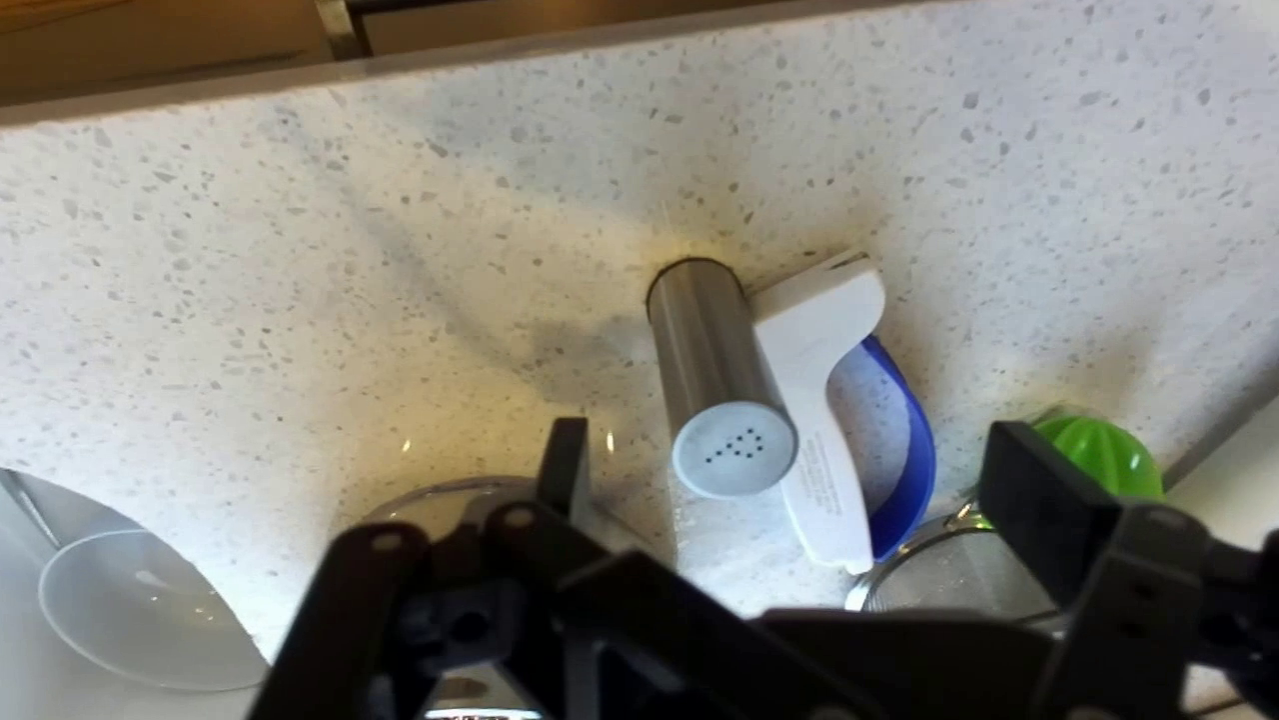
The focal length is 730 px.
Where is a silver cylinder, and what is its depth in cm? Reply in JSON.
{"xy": [725, 411], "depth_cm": 18.3}
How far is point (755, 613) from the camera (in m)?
0.355
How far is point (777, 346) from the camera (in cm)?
24.7
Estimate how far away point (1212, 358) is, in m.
0.289
